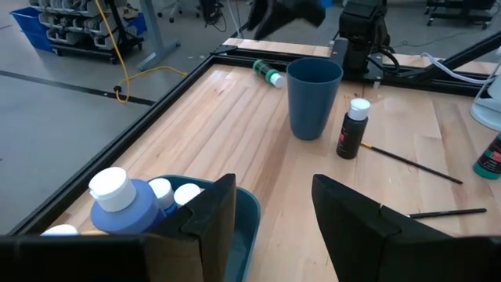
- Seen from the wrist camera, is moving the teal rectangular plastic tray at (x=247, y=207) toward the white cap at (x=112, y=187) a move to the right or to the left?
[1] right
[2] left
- [2]
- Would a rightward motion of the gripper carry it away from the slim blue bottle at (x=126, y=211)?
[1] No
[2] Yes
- [2]
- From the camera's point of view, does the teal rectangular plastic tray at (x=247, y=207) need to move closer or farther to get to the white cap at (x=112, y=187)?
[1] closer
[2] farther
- [1]
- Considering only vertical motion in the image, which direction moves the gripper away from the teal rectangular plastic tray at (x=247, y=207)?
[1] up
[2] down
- [1]
